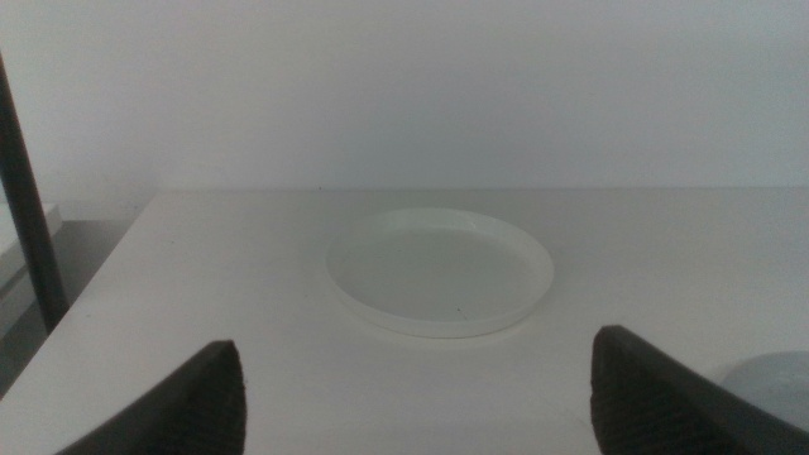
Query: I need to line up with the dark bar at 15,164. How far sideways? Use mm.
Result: left: 260 millimetres
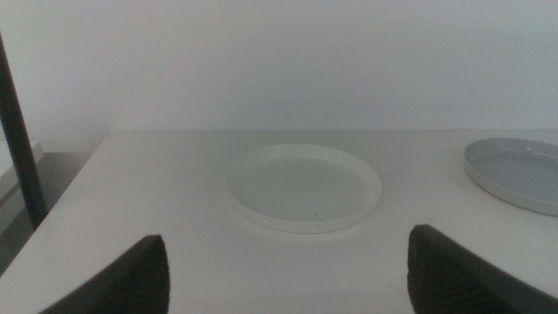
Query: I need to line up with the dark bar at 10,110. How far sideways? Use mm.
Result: left: 260 millimetres
